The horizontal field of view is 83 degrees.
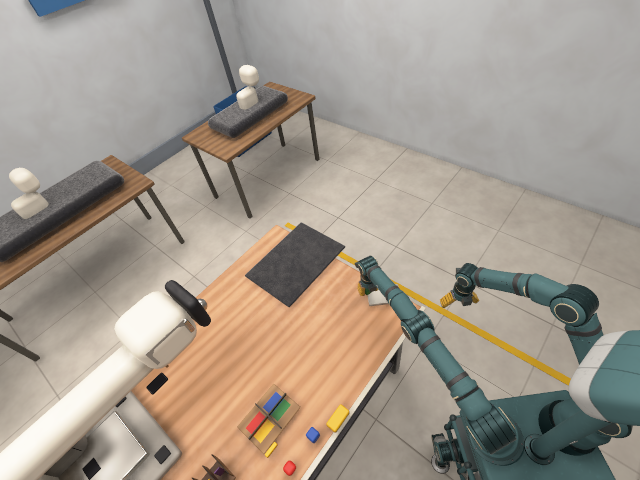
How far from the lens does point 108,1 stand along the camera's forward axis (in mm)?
3149

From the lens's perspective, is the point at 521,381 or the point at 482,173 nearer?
the point at 521,381

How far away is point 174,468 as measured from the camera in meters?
1.42

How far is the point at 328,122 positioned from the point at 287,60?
81.7 centimetres

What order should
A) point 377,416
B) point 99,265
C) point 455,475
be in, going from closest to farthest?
point 455,475 < point 377,416 < point 99,265

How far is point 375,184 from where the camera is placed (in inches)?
137.24

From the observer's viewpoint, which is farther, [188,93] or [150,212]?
[188,93]

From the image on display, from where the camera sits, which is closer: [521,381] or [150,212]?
[521,381]

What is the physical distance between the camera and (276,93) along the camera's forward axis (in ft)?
10.45

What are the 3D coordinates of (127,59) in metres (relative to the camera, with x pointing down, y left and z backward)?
(-1.734, 1.850, -3.461)

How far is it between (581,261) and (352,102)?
8.456 ft

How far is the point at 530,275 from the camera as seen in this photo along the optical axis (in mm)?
1111

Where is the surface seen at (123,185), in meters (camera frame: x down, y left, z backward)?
(-0.414, 1.494, -2.738)

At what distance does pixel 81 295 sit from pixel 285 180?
2.07m

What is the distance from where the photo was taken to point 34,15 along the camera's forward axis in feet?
9.25

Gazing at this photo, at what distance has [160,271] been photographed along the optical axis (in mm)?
3089

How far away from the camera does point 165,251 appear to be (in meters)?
3.23

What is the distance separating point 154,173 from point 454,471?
151.93 inches

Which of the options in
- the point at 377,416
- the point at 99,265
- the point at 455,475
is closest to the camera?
the point at 455,475

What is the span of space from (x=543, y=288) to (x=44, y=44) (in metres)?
3.87

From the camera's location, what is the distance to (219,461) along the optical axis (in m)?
1.34

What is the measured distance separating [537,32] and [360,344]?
2.39 meters

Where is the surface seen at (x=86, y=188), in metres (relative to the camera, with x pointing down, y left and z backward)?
(-0.369, 1.673, -2.581)
